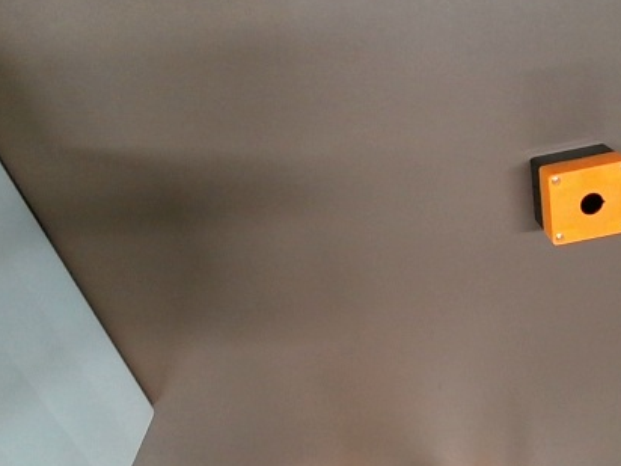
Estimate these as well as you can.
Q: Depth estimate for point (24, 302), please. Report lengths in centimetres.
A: Around 56.1 centimetres
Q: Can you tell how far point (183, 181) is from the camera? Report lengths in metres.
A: Around 0.601 metres
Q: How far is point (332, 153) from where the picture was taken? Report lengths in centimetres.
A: Around 57.9 centimetres
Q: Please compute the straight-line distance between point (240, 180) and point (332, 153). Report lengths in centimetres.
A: Around 9.6 centimetres
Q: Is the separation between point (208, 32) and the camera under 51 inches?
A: Yep
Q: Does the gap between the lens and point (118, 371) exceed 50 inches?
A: Nope
